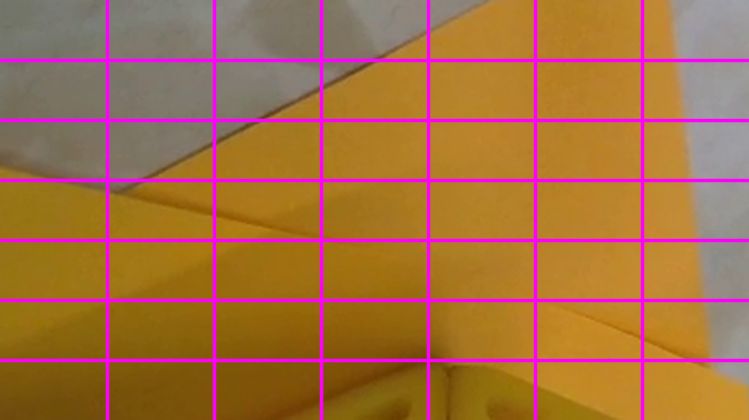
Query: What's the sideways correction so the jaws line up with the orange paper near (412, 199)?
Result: 0.4 centimetres to the left.
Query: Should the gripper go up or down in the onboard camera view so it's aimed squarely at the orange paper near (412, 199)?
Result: Up.
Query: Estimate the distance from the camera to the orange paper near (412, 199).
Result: 8.2 centimetres.
